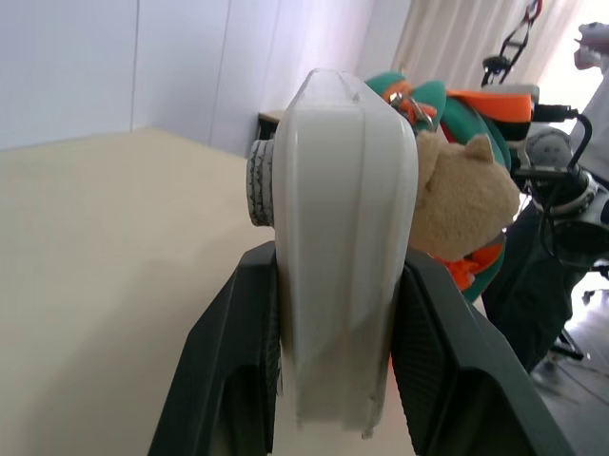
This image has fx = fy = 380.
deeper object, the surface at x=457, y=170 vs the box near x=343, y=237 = surface at x=457, y=170
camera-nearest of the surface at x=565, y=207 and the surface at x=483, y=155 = surface at x=483, y=155
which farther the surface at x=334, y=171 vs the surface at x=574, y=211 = surface at x=574, y=211
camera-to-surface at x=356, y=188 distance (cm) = 7
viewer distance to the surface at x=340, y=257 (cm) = 7
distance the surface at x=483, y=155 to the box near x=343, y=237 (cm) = 15
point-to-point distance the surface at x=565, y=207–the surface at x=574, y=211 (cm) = 1
